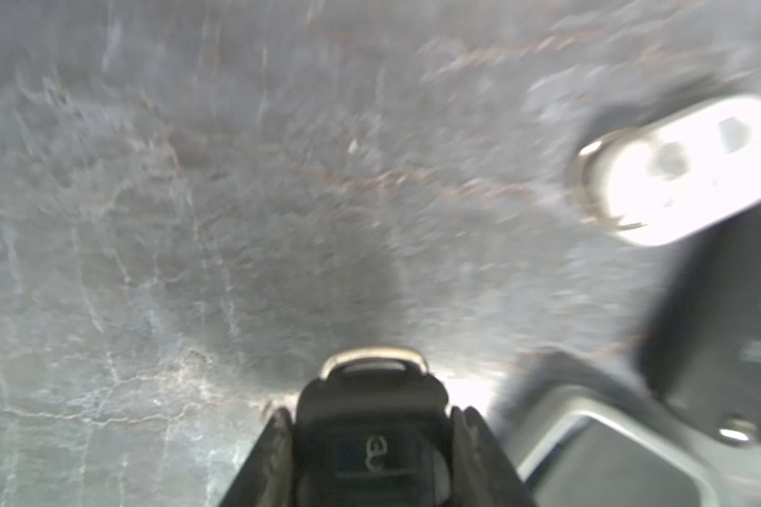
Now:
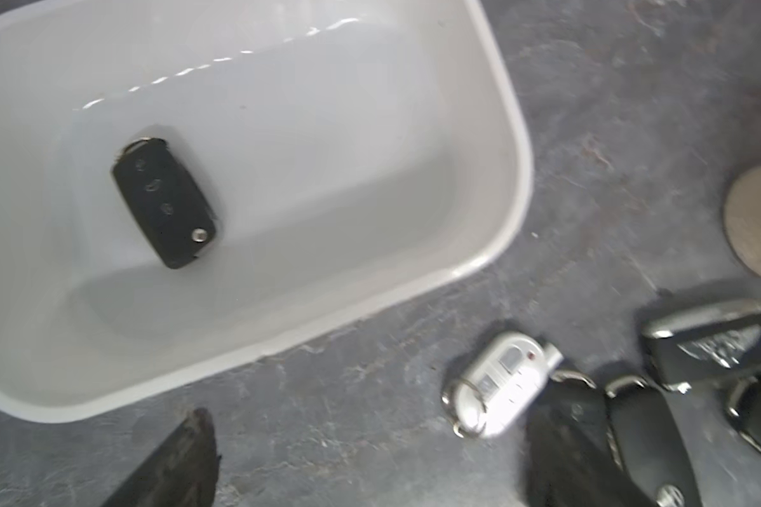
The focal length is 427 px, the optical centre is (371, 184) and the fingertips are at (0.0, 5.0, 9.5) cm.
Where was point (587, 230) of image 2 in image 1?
out of view
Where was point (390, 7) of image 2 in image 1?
out of view
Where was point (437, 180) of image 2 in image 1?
out of view
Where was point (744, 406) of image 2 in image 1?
out of view
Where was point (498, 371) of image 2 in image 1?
[708, 144]
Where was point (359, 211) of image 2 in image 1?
out of view
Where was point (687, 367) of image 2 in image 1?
out of view
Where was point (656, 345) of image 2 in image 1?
out of view
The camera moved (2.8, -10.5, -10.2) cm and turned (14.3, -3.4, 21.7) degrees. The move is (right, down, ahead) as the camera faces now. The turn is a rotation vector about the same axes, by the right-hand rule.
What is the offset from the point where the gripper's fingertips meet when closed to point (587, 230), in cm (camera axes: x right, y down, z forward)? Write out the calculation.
Match in image 1: out of view, so can't triangulate
Depth by eye ~ 23.8 cm
Right of the camera ~ 12.1 cm
Down from the camera ~ 2.4 cm
From the fingertips = (right, down, depth) - fingertips = (12.1, 2.4, 23.8) - (0.0, 5.0, 9.5) = (12.1, -2.6, 14.3) cm
Between the fingers? no
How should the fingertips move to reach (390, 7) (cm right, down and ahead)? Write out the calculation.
Match in image 1: out of view, so can't triangulate
Depth by eye ~ 24.5 cm
Right of the camera ~ 1.1 cm
Down from the camera ~ -9.6 cm
From the fingertips = (right, down, depth) - fingertips = (1.1, -9.6, 24.5) - (0.0, 5.0, 9.5) = (1.1, -14.6, 15.0) cm
Between the fingers? no
